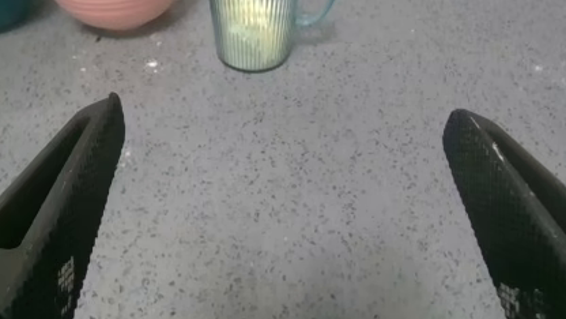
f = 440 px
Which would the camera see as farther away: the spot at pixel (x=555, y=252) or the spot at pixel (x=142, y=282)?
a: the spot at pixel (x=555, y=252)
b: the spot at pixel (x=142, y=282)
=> b
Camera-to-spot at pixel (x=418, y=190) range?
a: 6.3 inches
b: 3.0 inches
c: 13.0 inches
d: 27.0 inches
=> c
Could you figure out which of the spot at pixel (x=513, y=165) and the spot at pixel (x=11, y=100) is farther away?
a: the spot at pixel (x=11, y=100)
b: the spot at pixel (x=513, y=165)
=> a
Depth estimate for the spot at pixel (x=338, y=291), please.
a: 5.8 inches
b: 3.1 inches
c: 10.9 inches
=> c
